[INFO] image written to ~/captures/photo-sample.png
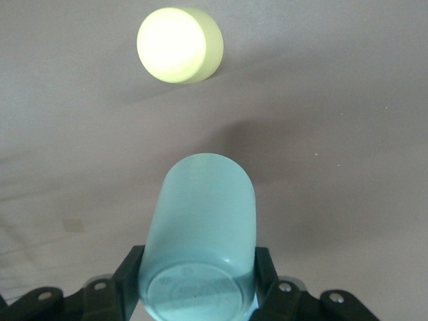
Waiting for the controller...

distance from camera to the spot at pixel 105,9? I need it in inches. The camera sees the spot at pixel 105,9 at a depth of 11.3 inches.
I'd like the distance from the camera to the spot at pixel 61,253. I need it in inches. The z-distance from the camera to the spot at pixel 61,253 is 16.7 inches.
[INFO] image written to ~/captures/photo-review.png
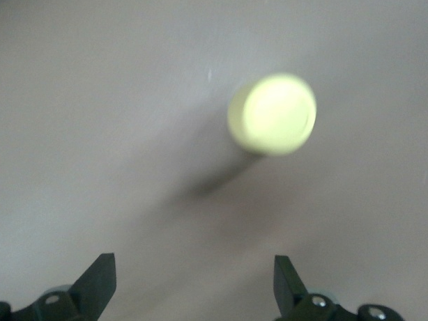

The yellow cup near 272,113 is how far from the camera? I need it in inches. Relative to the camera, the yellow cup near 272,113 sits at a depth of 8.0 inches.
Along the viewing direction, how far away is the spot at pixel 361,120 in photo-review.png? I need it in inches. Along the camera's viewing axis, the spot at pixel 361,120 in photo-review.png is 11.3 inches out.
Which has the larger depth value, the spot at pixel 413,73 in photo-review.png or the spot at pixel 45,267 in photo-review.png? Seen from the camera, of the spot at pixel 413,73 in photo-review.png and the spot at pixel 45,267 in photo-review.png the further one is the spot at pixel 45,267 in photo-review.png.
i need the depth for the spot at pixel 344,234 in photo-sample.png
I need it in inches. The z-distance from the camera to the spot at pixel 344,234 in photo-sample.png is 14.6 inches.
